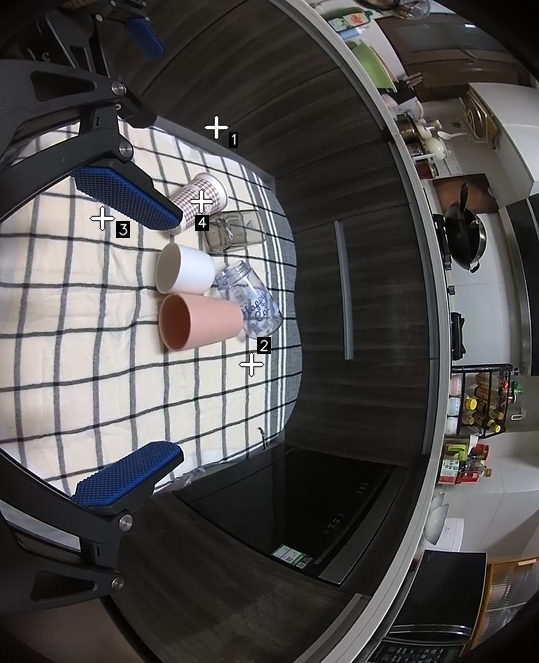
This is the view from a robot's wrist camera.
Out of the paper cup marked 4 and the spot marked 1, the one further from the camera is the spot marked 1.
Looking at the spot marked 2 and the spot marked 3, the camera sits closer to the spot marked 3.
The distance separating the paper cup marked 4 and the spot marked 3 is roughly 14.1 centimetres.
